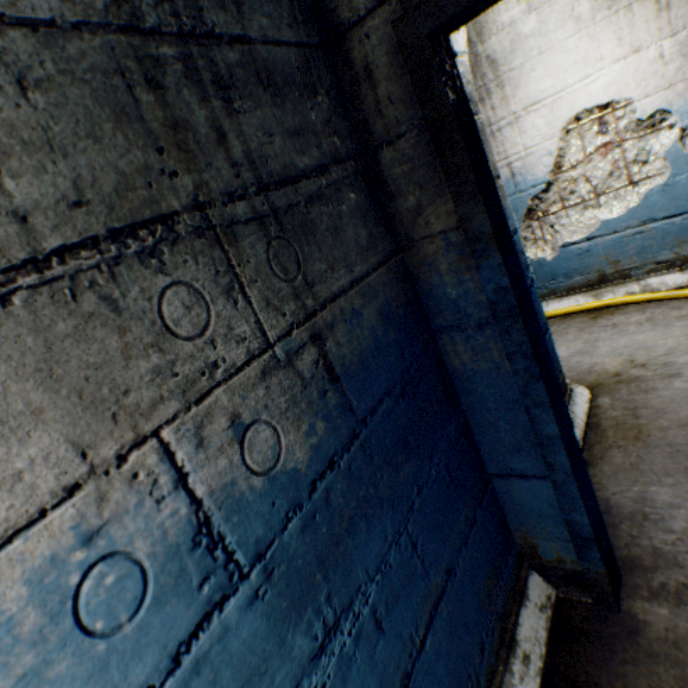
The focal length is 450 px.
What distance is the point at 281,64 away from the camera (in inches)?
47.4

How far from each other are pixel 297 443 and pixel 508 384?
2.98 feet

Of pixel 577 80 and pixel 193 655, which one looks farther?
pixel 577 80

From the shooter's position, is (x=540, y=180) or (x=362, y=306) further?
(x=540, y=180)

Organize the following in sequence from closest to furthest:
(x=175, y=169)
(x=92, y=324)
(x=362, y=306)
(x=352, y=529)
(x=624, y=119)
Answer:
1. (x=92, y=324)
2. (x=175, y=169)
3. (x=352, y=529)
4. (x=362, y=306)
5. (x=624, y=119)

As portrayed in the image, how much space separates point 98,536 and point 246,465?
0.30m

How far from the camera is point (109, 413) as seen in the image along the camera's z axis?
0.70 m

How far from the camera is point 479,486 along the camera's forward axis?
68.7 inches

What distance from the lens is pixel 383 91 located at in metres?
1.38

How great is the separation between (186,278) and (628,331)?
391cm

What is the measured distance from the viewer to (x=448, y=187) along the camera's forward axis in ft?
4.55

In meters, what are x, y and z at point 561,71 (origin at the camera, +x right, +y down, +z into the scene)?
(1.78, -2.25, 3.89)

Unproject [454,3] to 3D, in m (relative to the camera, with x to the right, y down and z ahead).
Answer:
(0.28, -0.87, 1.18)

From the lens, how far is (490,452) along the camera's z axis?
5.85 feet

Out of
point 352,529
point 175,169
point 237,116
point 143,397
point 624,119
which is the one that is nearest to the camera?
point 143,397

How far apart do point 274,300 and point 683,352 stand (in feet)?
10.8

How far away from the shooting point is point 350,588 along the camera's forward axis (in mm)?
1076

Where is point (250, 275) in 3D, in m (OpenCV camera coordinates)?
(-0.21, -0.15, 1.00)

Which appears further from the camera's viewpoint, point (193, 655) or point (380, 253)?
point (380, 253)

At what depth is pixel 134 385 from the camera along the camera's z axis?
0.74 metres

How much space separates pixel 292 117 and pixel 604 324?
12.3 feet

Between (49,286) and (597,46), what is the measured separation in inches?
177

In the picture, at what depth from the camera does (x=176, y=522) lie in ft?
2.47
